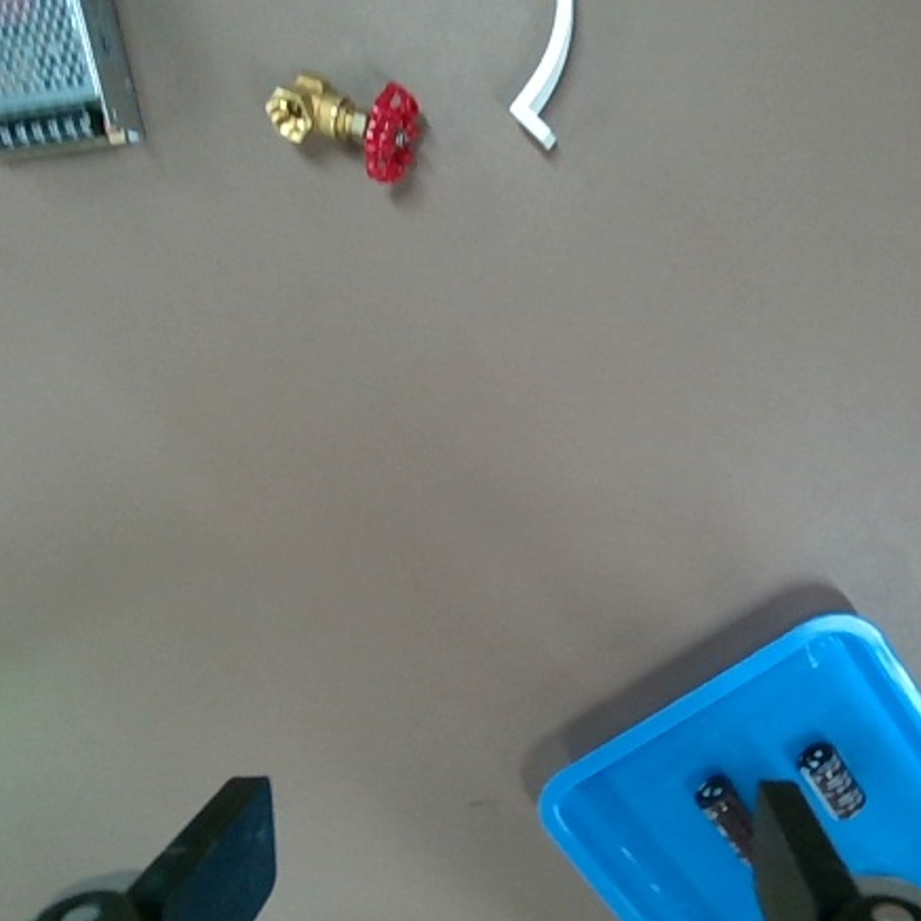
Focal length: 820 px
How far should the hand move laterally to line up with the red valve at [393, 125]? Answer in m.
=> 0.083 m left
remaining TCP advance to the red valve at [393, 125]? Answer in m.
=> 0.294 m
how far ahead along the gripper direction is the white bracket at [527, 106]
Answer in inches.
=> 12.1 in
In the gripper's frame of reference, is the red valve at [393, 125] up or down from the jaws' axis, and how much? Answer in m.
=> 0.246 m up
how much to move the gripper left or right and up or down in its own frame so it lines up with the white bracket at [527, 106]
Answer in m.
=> 0.011 m left, 0.261 m up
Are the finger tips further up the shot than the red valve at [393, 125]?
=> no
